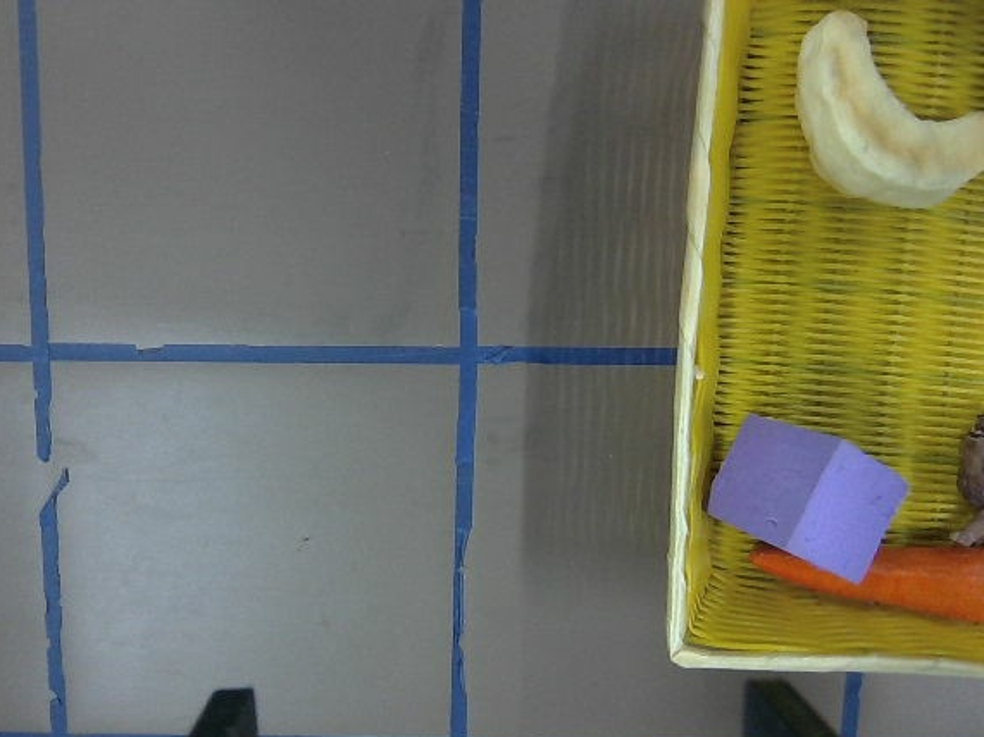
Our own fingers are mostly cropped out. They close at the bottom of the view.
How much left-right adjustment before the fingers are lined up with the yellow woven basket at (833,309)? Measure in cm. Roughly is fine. 21 right
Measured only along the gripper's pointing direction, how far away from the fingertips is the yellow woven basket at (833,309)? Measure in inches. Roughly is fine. 12
